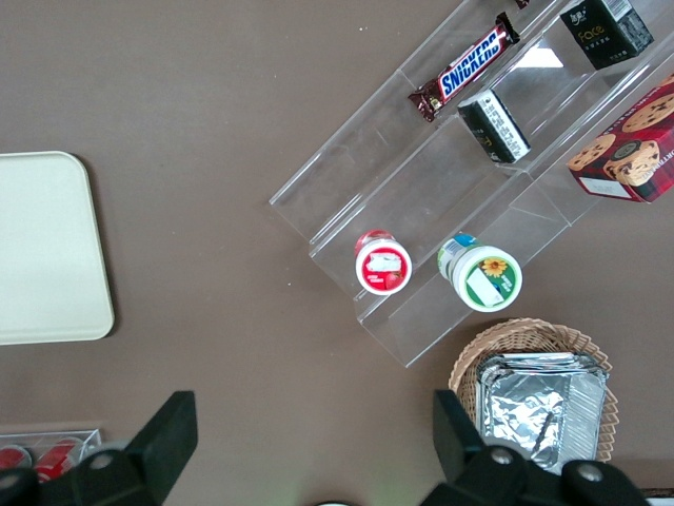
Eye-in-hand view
Measure how far the cream tray located at <47, 249> and the red-lidded gum bottle located at <380, 265> are from each other.
About 0.478 metres

Could you estimate how far the cream tray located at <47, 249> is from the camera?
About 0.561 metres

From the camera's point of view, is the spot at <341, 451> more than 1.1 metres away?
No

Which is nearer in depth, the green gum located at <481, 274> or the red-lidded gum bottle located at <380, 265>?
The green gum

How far from the green gum located at <481, 274> is the spot at <557, 388>?
About 0.335 metres

Estimate the true distance between the spot at <538, 351> and the spot at <340, 354>.
About 0.283 metres

Of the spot at <340, 354> and the spot at <524, 133>, which has the smaller depth?
The spot at <524, 133>

Estimate the distance from the camera to the spot at <557, 388>.
About 0.560 metres

